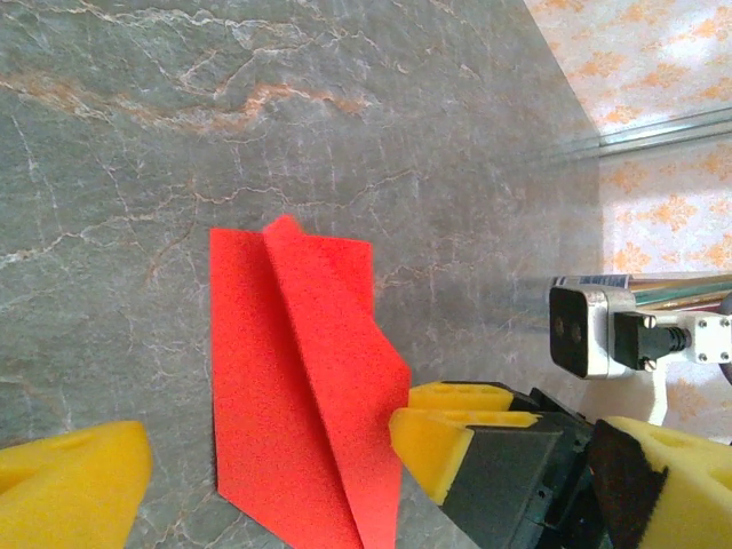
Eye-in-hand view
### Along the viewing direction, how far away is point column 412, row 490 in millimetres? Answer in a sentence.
Its depth is about 270 millimetres.

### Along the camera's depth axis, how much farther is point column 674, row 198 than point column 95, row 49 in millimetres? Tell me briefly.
Roughly 556 millimetres.

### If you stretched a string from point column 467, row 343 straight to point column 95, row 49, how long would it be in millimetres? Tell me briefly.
Looks like 280 millimetres.

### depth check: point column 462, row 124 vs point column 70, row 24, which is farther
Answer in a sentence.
Point column 462, row 124 is deeper.

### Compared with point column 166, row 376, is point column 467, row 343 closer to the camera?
no

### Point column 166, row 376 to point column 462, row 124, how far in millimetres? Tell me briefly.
Approximately 282 millimetres.

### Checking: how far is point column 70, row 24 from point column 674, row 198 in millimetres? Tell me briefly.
Best guess: 809 millimetres.

